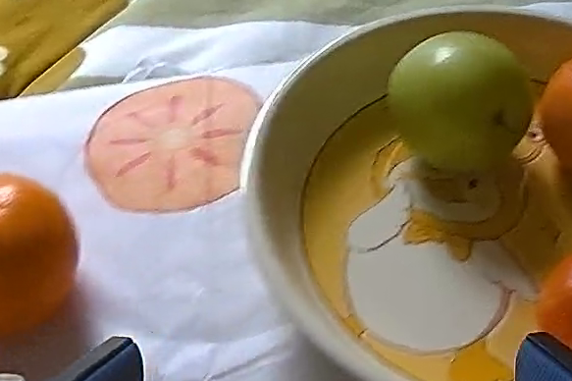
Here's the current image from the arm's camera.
With the camera turning leftward, would whatever is at the centre of the current view leave the shot later or earlier than the green apple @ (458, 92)?
Answer: later
Viewing this image upside down (turned, not mirrored), which side of the orange @ (0, 247) is the green apple on, right or left?
Answer: left
Is a small leftward camera yaw a good way to centre the orange @ (0, 247)?
Answer: yes
Measuring in pixels up from the bottom edge of the photo, is the orange @ (0, 247) at a lesser height than the green apple?
Answer: yes
